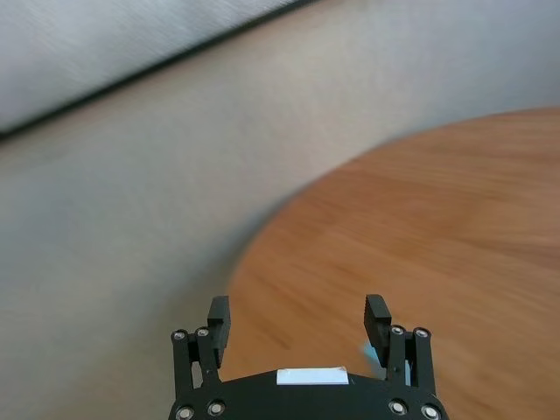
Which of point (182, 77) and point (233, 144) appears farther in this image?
point (233, 144)

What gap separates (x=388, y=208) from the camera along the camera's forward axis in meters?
0.429

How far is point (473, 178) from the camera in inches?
16.34

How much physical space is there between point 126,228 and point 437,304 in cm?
40.2

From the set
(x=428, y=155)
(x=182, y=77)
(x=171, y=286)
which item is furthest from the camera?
(x=171, y=286)

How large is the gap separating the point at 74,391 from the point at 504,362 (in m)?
0.601

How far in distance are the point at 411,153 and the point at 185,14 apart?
361 millimetres

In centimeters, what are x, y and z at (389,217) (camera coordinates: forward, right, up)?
(41.5, 13.8, -0.5)

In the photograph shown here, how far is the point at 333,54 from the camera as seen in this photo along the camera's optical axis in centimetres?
49.8

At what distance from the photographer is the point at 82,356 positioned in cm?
53.0

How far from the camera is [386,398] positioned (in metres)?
0.098

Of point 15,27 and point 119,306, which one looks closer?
point 15,27

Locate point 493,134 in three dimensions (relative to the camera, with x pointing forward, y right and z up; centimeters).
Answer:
(47.8, 30.5, 11.1)

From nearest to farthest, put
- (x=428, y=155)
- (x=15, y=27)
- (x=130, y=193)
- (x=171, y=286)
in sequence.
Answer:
(x=15, y=27)
(x=130, y=193)
(x=428, y=155)
(x=171, y=286)

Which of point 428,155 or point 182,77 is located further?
point 428,155

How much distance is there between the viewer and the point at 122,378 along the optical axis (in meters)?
0.570

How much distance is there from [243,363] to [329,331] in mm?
85

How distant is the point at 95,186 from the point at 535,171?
533 mm

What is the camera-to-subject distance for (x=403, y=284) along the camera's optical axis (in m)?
0.325

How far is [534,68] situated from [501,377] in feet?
2.193

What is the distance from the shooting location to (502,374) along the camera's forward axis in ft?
0.761

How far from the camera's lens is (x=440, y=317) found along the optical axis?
0.284 meters

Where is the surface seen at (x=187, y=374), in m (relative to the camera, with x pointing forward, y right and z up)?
(0.128, -0.033, -0.060)
